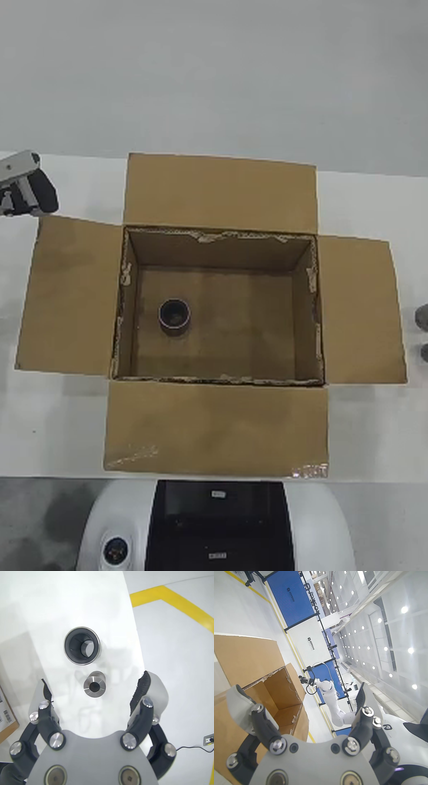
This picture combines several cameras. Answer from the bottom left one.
What's the distance between the small metal cylinder located at [94, 686] and the point at [49, 613]? Answer: 0.174 meters
Guess how far the small metal cylinder located at [94, 686] is from the lens. Answer: 0.160 meters
does the point at [127, 663] sit further than 0.09 meters away from the lens Answer: yes
Tell me how far into the scene the point at [126, 632] sits, measured from the camera. Answer: 0.182 meters
